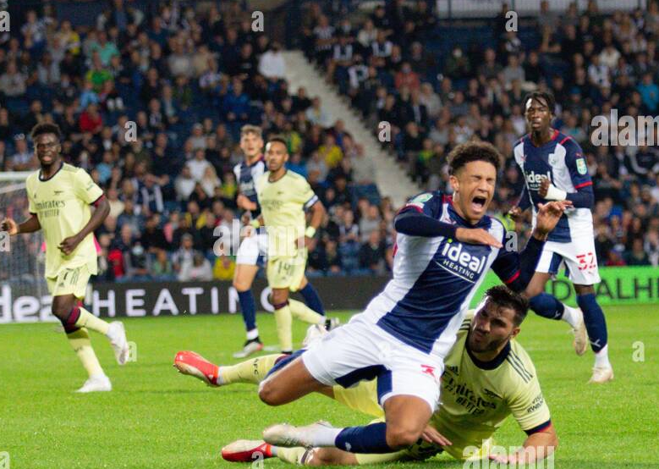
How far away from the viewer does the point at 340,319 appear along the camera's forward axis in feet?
84.6

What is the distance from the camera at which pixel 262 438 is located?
31.9ft

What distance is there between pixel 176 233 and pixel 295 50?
885cm

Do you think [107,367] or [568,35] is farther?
[568,35]

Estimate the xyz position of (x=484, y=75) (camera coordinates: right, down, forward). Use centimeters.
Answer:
(352, -361, 3502)

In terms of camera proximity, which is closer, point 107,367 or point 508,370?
point 508,370

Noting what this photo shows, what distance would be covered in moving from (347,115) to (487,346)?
91.0 ft

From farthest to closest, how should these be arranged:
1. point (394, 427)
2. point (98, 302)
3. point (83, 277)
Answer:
point (98, 302)
point (83, 277)
point (394, 427)

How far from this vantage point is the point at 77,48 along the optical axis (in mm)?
33171

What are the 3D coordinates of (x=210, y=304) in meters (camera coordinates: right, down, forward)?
(-2.30, 1.34, 29.29)

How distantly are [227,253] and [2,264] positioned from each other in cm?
436

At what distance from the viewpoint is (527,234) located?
98.3 feet

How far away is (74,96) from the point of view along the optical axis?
32513mm

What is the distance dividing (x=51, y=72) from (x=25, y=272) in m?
6.56

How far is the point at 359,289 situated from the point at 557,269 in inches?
568

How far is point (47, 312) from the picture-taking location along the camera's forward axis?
2798 centimetres

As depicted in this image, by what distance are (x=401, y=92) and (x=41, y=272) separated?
33.7 ft

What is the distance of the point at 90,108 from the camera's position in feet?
104

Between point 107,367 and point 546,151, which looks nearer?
point 546,151

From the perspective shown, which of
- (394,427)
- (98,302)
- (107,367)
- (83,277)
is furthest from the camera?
(98,302)

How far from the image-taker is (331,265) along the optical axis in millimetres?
29701

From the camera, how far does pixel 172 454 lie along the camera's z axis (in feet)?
31.3

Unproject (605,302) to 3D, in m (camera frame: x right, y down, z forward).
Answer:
(5.48, 1.36, 30.59)
